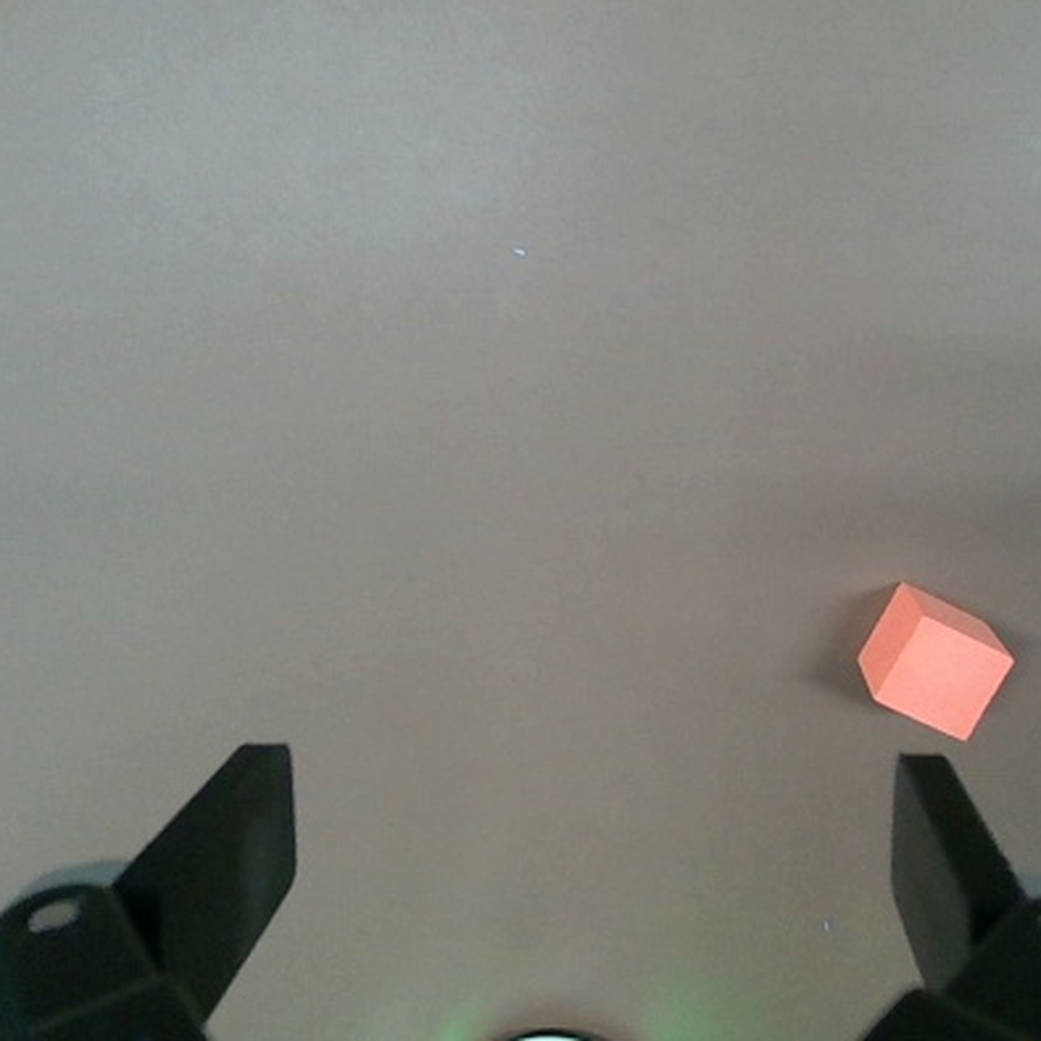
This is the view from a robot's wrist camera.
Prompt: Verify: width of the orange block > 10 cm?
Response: No.

